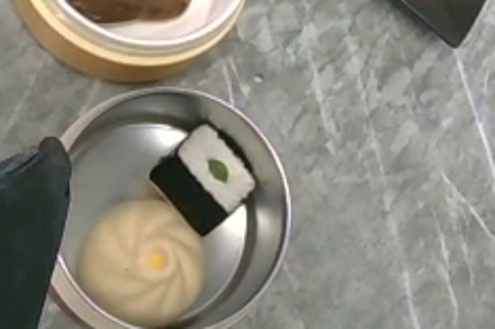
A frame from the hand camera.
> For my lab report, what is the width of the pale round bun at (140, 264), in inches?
2.2 in or so.
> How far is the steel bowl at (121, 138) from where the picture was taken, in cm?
39.9 cm from the camera.
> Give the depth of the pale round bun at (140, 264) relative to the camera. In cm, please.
It's 35.8 cm away.
